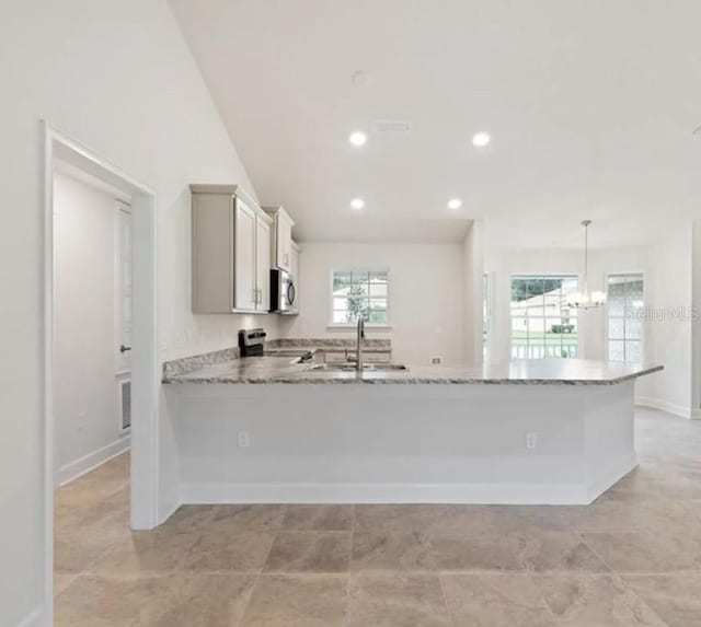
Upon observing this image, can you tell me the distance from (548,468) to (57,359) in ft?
13.1

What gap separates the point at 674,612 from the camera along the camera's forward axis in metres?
2.14

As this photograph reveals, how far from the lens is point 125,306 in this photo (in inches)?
186

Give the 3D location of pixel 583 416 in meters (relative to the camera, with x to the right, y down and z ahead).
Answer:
(1.67, 0.74, 3.37)

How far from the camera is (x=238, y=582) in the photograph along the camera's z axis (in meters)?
2.37

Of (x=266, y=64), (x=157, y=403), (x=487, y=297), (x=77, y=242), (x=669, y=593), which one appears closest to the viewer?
(x=669, y=593)

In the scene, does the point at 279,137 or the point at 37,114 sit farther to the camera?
the point at 279,137

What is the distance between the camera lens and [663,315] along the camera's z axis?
6.77 m

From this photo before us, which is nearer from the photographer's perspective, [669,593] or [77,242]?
[669,593]

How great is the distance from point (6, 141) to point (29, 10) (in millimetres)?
590

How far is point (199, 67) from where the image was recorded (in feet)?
11.7

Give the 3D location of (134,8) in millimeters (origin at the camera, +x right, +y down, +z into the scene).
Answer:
(-1245, -1759, 2701)

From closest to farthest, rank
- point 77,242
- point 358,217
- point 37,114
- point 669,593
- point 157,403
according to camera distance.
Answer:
point 37,114, point 669,593, point 157,403, point 77,242, point 358,217

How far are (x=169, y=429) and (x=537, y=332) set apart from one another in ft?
21.0

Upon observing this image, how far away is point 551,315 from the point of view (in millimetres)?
7828

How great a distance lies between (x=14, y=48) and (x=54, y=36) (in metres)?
0.30

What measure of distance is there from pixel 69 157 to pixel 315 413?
7.10ft

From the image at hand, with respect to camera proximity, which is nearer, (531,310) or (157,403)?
(157,403)

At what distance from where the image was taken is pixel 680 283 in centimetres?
636

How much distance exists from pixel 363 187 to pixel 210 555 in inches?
156

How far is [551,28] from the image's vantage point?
3.21 meters

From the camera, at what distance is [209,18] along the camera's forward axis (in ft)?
10.4

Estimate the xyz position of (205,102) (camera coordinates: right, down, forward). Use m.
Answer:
(-1.16, -1.69, 3.76)
